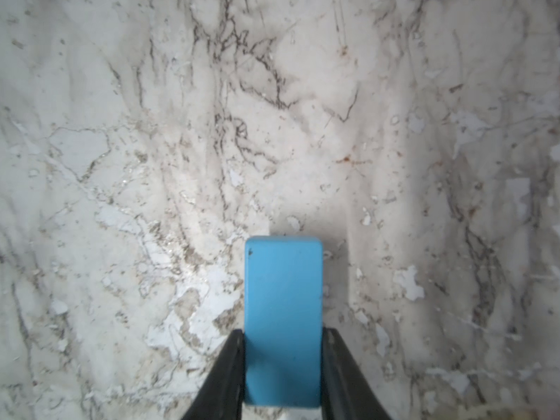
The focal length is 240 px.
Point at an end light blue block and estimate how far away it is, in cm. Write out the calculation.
Position in the image: (284, 260)
Edges: (244, 321), (321, 322)
Size in pixels = √((321 − 244)² + (322 − 321)²) = 77 px
True size ≈ 2.8 cm
Distance = focal length × true size ÷ size in pixels = 240 × 2.8 ÷ 77 = 8.7 cm
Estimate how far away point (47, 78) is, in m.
0.117
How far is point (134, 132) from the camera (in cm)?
11.5
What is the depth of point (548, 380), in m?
0.107
